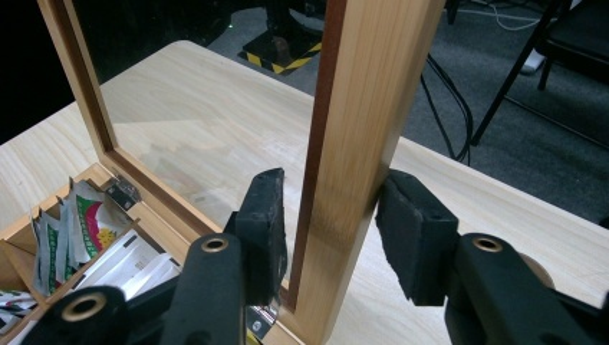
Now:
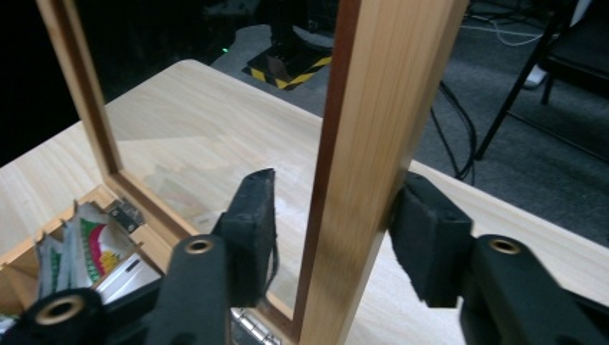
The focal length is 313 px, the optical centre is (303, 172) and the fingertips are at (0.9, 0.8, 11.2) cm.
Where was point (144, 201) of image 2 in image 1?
[140, 179]
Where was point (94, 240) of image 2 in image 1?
[90, 217]
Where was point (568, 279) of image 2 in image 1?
[557, 254]
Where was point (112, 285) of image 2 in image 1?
[110, 260]
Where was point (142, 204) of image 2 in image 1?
[139, 182]
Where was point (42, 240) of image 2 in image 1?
[38, 217]
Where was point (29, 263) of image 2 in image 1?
[26, 240]
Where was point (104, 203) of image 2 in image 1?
[99, 181]
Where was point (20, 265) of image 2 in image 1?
[17, 241]
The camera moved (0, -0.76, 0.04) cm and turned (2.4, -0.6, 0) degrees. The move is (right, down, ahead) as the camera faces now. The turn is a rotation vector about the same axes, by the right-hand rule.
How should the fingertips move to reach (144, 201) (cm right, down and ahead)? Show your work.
In image 1: (140, 179)
Lens distortion: small
With the camera's turn undone = (140, 179) rotated by (-2.4, 0.6, 0) degrees = (144, 192)
Parallax in y = 192 - 201 = -9 px, too small to triangulate
Estimated depth ≈ 22.3 cm
Right of the camera = (x - centre x) * depth / focal length = (144 - 303) * 22.3 / 313 = -11.3 cm
Down from the camera = (y - centre y) * depth / focal length = (201 - 172) * 22.3 / 313 = 2.1 cm
From the fingertips = (right, down, depth) - fingertips = (-11.3, 2.1, 22.3) - (0.9, 0.8, 11.2) = (-12.2, 1.3, 11.1) cm
Between the fingers? no
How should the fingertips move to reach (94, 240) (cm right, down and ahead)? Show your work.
In image 1: (90, 217)
Lens distortion: small
With the camera's turn undone = (90, 217) rotated by (-2.4, 0.6, 0) degrees = (93, 230)
Parallax in y = 230 - 240 = -10 px
Pixels from centre = 230 - 172 = 58 px
Depth = (focal length * move down - pixels from centre * move ahead) / parallax = (313 * (-0.76) - 58 * 0.04) / (-10) = (-237.88 - 2.32) / (-10) = -240.2 / (-10) = 24.0 cm
Right of the camera ≈ -16.2 cm
Down from the camera ≈ 5.3 cm
From the fingertips = (right, down, depth) - fingertips = (-16.2, 5.3, 24.0) - (0.9, 0.8, 11.2) = (-17.1, 4.5, 12.8) cm
Between the fingers? no
